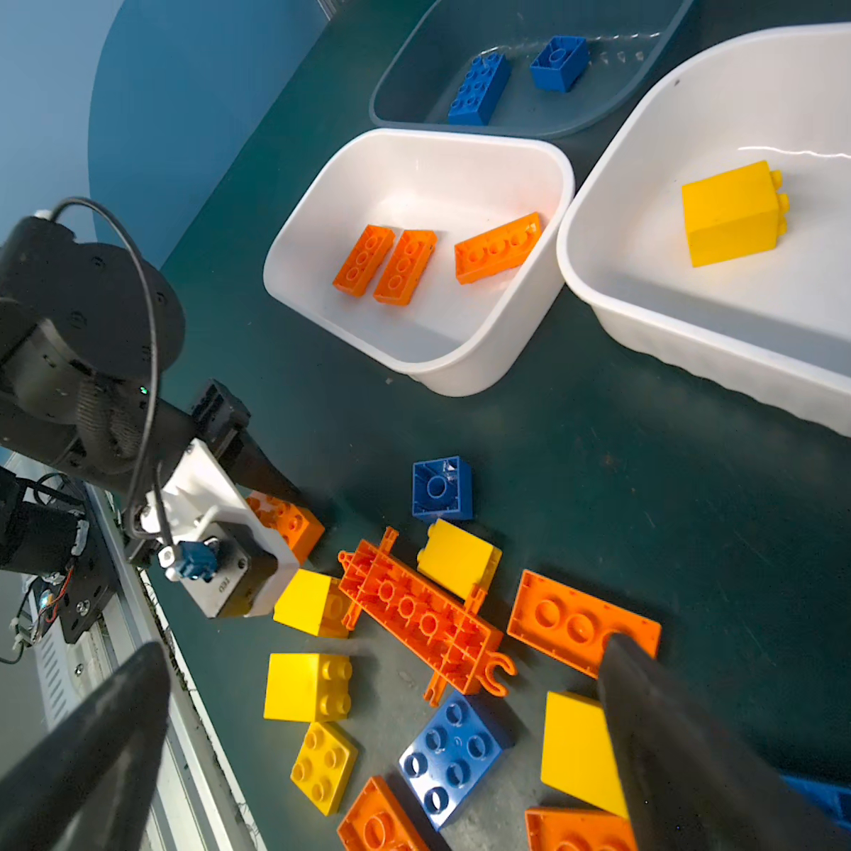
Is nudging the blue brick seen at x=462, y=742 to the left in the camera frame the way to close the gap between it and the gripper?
yes

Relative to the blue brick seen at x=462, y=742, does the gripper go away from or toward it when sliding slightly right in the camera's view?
toward

